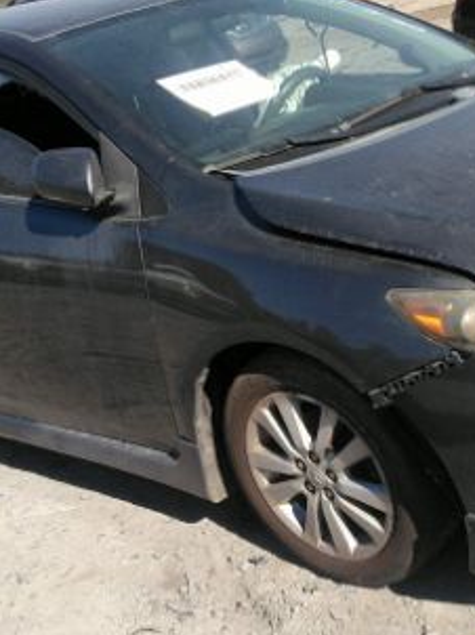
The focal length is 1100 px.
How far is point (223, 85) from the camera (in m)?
3.54
